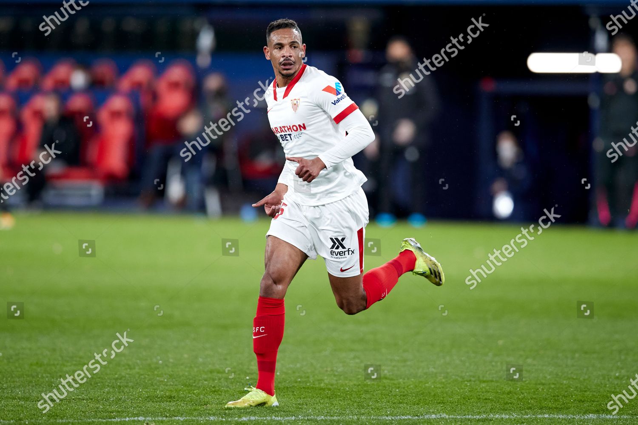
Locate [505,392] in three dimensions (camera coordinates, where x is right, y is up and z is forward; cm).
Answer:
(116, -112, 533)

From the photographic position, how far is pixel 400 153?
623 inches

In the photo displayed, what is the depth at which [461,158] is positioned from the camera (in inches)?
687

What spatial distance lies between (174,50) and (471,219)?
23.7 ft

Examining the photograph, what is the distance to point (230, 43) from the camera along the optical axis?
1814 cm

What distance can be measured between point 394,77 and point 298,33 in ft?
33.5

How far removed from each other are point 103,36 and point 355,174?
14395 millimetres

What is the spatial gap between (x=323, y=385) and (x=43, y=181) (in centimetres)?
1383

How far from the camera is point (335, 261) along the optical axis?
205 inches

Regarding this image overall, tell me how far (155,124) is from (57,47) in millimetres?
2882

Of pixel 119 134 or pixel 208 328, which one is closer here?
pixel 208 328

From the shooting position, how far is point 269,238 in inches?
203

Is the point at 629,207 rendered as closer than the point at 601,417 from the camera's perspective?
No

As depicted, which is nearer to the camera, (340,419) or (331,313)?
(340,419)

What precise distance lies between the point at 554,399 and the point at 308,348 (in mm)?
2175

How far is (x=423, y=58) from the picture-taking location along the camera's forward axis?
682 inches

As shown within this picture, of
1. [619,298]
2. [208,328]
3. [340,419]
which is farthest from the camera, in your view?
[619,298]

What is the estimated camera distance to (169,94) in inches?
711

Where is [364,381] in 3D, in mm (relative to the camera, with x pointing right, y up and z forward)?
(300, -1107, 5648)

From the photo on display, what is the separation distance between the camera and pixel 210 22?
17.7m

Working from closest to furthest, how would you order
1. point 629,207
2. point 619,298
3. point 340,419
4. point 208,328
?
1. point 340,419
2. point 208,328
3. point 619,298
4. point 629,207

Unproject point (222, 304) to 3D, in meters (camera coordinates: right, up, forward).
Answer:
(-0.97, -0.93, 8.67)

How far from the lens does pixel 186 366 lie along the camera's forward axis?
235 inches
